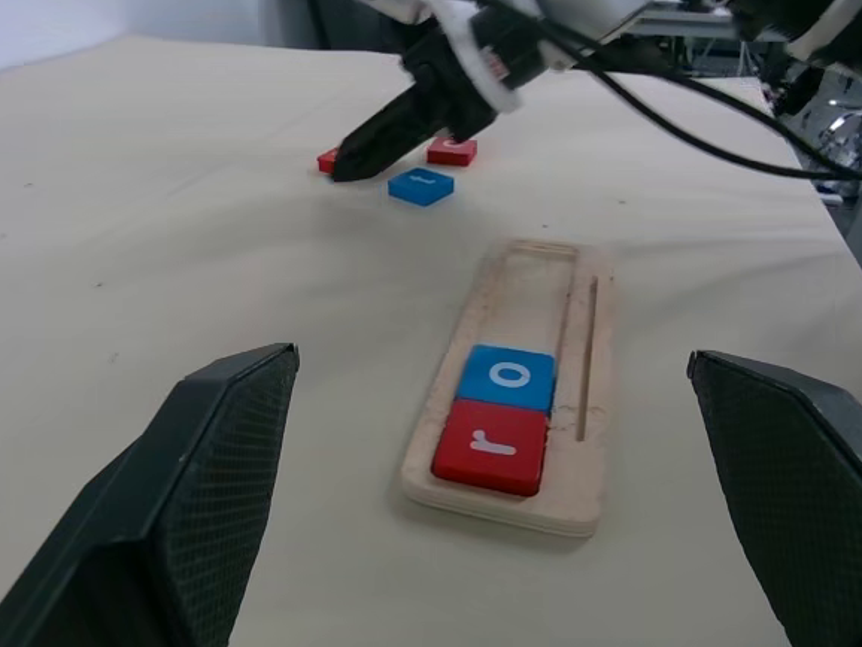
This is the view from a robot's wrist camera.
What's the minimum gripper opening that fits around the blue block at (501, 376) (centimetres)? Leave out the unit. 3.3
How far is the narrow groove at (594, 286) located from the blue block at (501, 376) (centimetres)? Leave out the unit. 9.5
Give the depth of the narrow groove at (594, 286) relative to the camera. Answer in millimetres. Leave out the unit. 288
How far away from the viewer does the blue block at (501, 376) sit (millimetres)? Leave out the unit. 217
